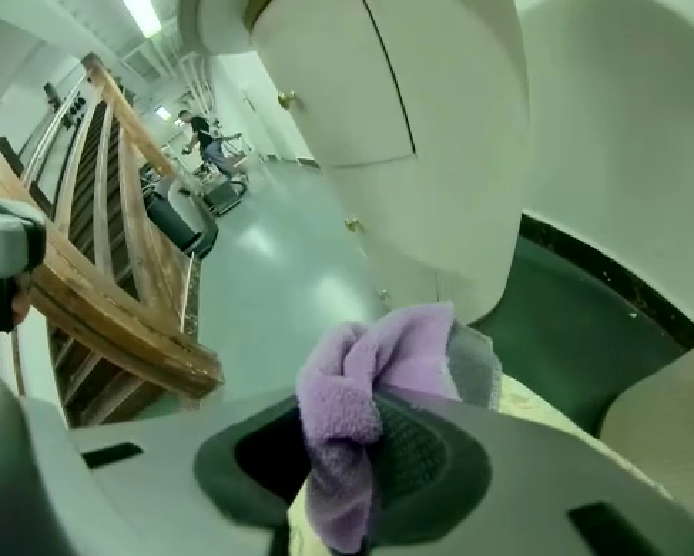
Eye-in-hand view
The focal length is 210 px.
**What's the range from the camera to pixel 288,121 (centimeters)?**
I'd estimate 175.5 cm.

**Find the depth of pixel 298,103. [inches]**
9.0 in, roughly.

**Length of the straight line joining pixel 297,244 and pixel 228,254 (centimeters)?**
roughly 64.9 cm

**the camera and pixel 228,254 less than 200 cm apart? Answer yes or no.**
Yes.

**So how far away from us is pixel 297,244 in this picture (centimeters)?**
The camera is 119.5 cm from pixel 297,244.

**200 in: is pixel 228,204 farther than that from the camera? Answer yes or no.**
No.

